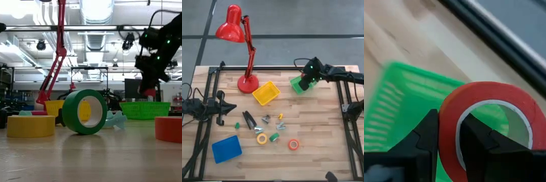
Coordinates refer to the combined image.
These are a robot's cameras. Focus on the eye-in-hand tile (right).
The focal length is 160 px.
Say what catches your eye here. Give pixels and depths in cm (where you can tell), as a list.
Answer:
- bright green slatted basket (406,113): 20.0 cm
- red tape roll (491,121)

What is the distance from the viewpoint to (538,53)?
9.82 inches

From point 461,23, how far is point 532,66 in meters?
0.113

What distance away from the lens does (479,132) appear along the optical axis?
0.246ft

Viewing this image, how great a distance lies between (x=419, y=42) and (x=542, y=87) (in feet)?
0.558

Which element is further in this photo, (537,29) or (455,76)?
(537,29)

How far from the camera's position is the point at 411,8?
0.792ft

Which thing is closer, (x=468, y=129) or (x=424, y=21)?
(x=468, y=129)

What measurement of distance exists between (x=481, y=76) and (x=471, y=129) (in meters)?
0.153

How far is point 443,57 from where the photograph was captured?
0.743 feet

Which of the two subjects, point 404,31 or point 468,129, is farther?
point 404,31

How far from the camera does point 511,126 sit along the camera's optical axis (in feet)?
0.368

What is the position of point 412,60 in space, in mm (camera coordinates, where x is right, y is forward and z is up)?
(-59, 220, 42)

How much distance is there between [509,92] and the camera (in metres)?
0.095

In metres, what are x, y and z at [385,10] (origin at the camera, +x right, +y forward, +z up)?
(-0.105, 0.236, 0.121)

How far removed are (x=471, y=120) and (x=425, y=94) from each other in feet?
0.417

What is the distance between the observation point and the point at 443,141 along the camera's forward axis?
0.088 metres

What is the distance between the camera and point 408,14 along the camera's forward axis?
0.238 metres
